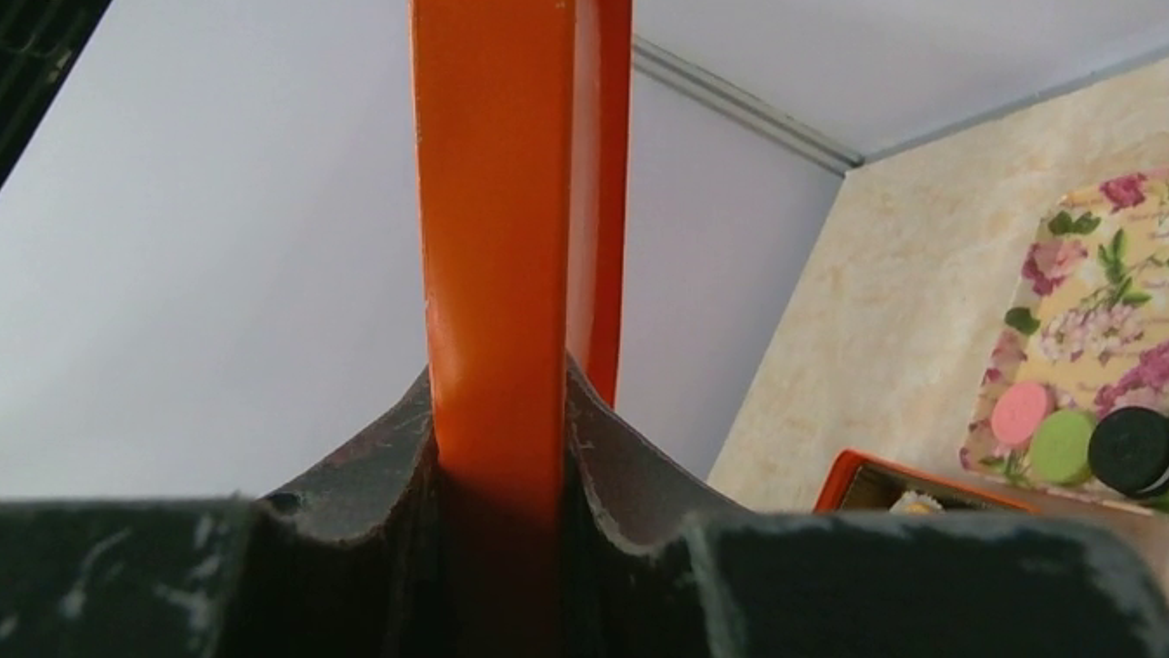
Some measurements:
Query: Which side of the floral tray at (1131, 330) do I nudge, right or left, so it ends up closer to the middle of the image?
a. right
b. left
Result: a. right
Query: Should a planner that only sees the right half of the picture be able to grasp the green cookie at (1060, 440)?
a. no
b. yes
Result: b. yes
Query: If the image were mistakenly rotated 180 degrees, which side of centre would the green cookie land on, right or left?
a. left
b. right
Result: a. left
